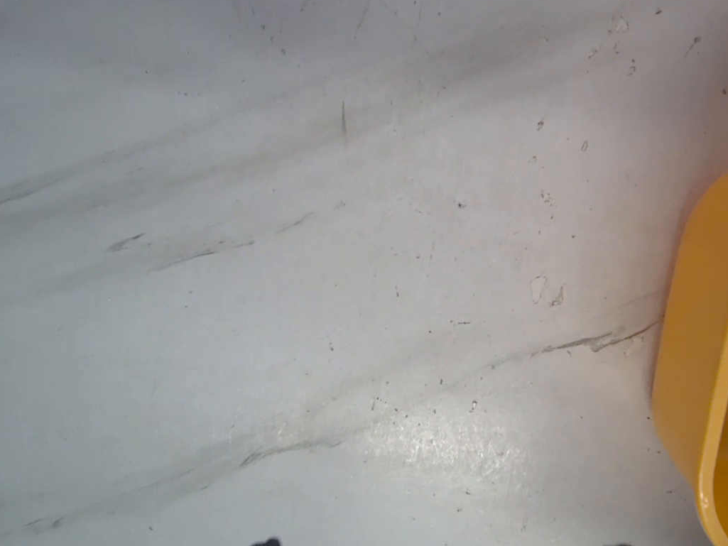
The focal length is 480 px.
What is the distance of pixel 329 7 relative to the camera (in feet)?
0.657

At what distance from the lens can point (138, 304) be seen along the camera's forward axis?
234 mm

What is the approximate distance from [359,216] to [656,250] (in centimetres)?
13.5

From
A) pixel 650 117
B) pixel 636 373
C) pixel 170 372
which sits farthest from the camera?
pixel 170 372

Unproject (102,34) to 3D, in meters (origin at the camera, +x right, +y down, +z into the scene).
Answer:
(-0.098, -0.086, 0.214)

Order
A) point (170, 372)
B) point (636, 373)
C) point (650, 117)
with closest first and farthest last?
point (650, 117) < point (636, 373) < point (170, 372)

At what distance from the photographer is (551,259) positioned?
206mm

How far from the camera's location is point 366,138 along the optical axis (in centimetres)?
20.7

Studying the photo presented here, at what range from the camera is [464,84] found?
19.8 cm

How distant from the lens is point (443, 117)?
20.2cm

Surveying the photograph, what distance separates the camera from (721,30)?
0.591 ft

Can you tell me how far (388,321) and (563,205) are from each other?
93mm

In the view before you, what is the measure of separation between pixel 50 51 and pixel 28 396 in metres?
0.141

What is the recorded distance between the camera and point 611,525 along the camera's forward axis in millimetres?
227

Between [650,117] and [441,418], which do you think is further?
[441,418]

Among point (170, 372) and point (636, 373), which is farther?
point (170, 372)

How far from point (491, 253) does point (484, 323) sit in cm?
3.1

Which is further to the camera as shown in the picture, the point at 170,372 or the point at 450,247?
the point at 170,372

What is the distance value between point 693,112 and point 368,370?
0.590 ft

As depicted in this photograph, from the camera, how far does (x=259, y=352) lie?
0.231 m

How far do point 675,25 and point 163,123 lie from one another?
0.214 meters

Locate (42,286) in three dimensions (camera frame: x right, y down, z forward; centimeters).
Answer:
(-13.6, 0.7, 23.7)

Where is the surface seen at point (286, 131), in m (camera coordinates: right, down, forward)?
(-0.030, -0.054, 0.211)
